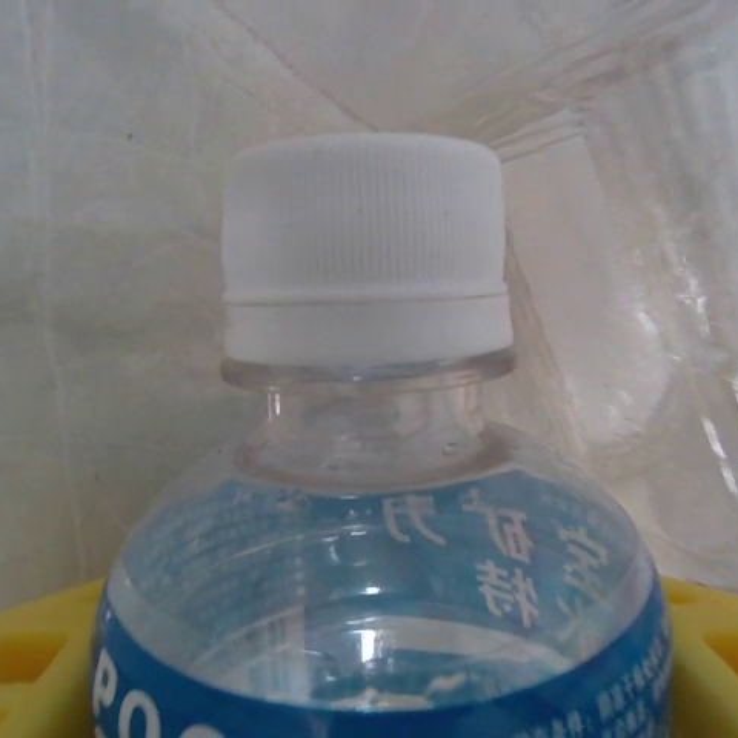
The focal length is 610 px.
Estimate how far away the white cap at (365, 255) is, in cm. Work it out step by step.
Actual size ≈ 2.7 cm
Endpoints: (361, 134), (369, 369)
Size in pixels = √((369 − 361)² + (369 − 134)²) = 235 px
Distance from the camera = focal length × actual size ÷ size in pixels = 610 × 2.7 ÷ 235 = 7.0 cm
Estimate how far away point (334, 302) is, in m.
0.07
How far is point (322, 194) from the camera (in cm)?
6.7
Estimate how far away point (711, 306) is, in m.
0.16
